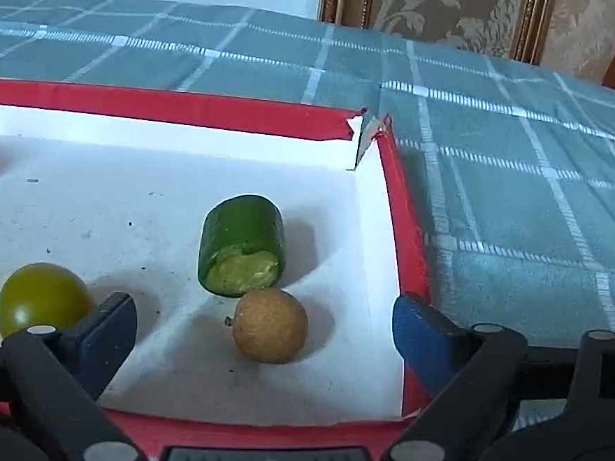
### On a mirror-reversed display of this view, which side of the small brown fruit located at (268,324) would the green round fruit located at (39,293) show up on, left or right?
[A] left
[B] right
B

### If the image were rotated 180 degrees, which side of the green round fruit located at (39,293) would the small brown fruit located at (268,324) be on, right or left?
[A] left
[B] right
A

